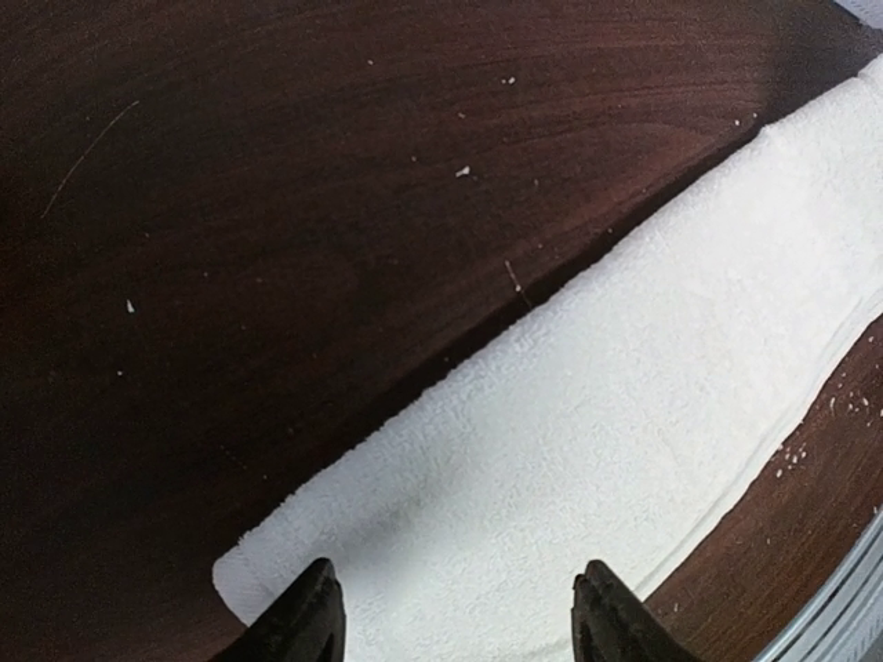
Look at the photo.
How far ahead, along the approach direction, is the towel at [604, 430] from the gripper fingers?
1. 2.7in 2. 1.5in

1.

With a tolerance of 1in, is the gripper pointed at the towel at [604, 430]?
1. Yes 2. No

2.

